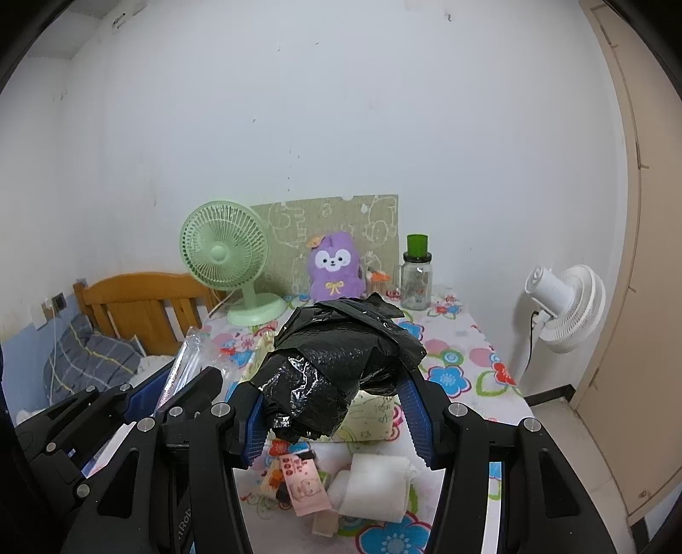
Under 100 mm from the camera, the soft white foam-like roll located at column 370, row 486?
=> No.
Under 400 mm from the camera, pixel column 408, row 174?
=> No.
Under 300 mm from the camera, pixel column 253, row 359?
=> No.
